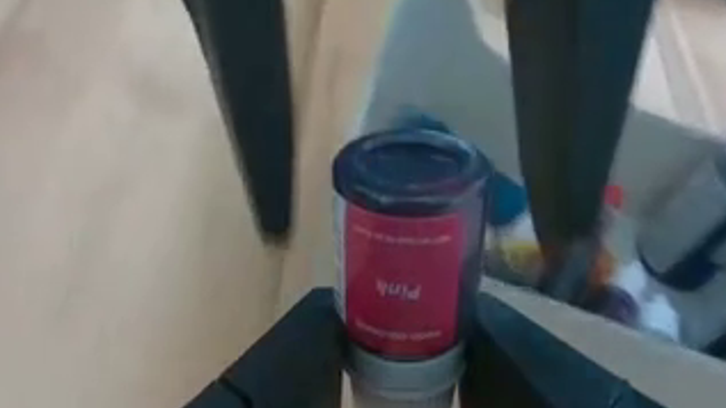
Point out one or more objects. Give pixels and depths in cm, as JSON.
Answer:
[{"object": "small red-labelled jar", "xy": [404, 269], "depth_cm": 8.7}]

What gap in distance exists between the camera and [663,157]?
0.319 metres

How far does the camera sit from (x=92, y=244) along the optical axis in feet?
0.870

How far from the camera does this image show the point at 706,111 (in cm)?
42.7

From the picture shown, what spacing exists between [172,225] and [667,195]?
211mm

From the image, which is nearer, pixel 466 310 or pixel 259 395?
pixel 259 395

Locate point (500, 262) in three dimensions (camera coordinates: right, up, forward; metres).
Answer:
(0.055, -0.023, 0.300)

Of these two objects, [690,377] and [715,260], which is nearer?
[690,377]

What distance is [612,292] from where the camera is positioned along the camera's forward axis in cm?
30.0

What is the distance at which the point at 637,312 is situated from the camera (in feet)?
0.976

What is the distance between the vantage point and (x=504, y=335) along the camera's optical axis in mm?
88

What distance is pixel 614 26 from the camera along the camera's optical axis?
0.327 ft

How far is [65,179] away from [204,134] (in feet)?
0.200

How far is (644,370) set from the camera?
210 mm

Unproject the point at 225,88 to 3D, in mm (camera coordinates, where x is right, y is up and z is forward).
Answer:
(-17, 14, 92)

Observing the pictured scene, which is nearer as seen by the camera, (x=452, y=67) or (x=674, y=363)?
(x=674, y=363)

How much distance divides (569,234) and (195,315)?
18.4 cm

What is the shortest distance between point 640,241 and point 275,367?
0.946ft
